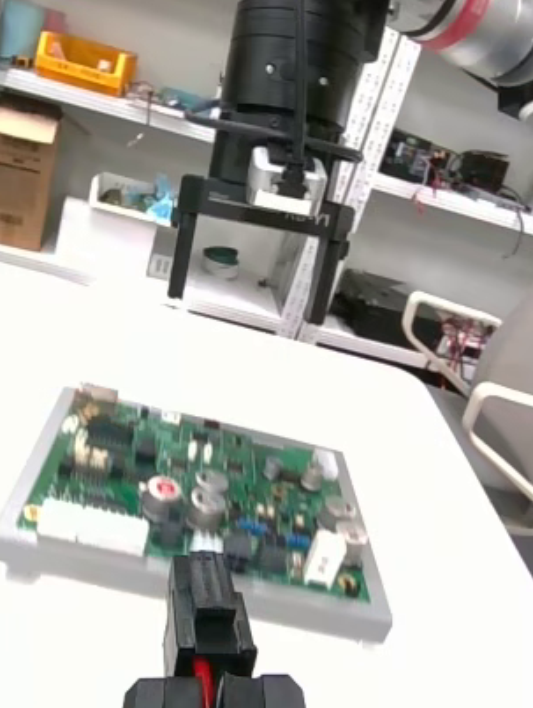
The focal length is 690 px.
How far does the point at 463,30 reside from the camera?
0.53 m

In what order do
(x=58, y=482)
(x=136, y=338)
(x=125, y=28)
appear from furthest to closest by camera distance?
(x=125, y=28) > (x=136, y=338) > (x=58, y=482)

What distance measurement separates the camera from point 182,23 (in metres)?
2.59

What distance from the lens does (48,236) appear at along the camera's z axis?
2704mm

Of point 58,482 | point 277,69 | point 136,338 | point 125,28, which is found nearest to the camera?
point 58,482

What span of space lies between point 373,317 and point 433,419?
6.178 feet

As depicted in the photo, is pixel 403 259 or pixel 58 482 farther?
pixel 403 259

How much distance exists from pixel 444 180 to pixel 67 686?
2.67 metres

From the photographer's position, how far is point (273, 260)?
3.05m

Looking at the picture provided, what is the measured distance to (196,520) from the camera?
35.8 cm

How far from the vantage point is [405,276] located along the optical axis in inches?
120.21

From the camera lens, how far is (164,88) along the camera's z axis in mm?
2668

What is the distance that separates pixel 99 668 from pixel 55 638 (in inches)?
1.43

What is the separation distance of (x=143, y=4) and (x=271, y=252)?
1.08m

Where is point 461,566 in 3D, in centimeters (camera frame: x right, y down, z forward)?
(19.1, 20.9, 67.6)

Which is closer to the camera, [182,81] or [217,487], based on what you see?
[217,487]

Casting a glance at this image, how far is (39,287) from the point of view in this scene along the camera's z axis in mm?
1016

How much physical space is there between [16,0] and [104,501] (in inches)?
101.17

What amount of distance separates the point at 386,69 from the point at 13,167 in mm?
1357

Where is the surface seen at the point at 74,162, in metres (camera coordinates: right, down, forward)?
(-0.752, -0.750, 2.698)

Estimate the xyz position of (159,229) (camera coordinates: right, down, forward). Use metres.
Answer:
(-0.418, -0.483, 2.687)

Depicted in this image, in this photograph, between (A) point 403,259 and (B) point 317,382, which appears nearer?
(B) point 317,382

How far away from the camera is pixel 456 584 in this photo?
2.115ft
